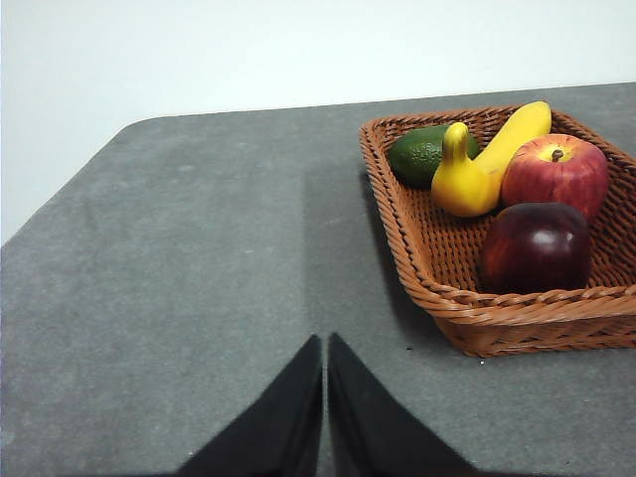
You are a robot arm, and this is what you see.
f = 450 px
### Checking: how far is the dark maroon plum at (535, 246) from my camera right now? Use cm. No need to be exact. Tell me briefly.
Around 25 cm.

### depth from camera for the brown wicker basket at (467, 308)
Use cm. No need to be exact. Tell me briefly.
22 cm.

### Estimate the depth separation of the green avocado at (426, 154) relative to the red apple at (555, 174). Use cm. No need to be exact. Tell me briefly.
Something like 10 cm.

### Range to the yellow gourd at (462, 177)? Use cm. No need to be exact. Tell me briefly.
About 32 cm from the camera.

### Which one's nearer, pixel (184, 432) or the banana at (515, 134)? Tell me briefly.
Pixel (184, 432).

